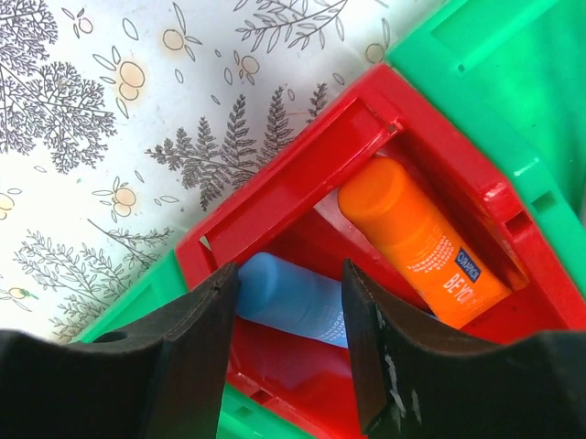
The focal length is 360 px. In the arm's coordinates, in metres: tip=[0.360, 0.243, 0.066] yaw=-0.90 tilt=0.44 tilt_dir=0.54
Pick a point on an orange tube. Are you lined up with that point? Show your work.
Orange tube: at (381, 200)
Spot straight below the gripper: (290, 269)
Error right in the picture ~ 0.033 m
Error up in the picture ~ 0.032 m
Picture right, in the arm's axes = (cos(yaw), sin(yaw)) = (cos(-0.90), sin(-0.90)) = (0.622, -0.783)
Picture up, in the arm's axes = (-sin(yaw), cos(yaw)) = (0.783, 0.622)
Move = error right * picture right + error up * picture up = 0.033 * (0.622, -0.783) + 0.032 * (0.783, 0.622) = (0.046, -0.006) m
Target = tip + move = (0.360, 0.243) + (0.046, -0.006) = (0.406, 0.237) m
Distance to move = sqrt(0.046**2 + (-0.006)**2) = 0.046 m
Lined up (within 0.02 m)? 0.046 >= 0.02, so no
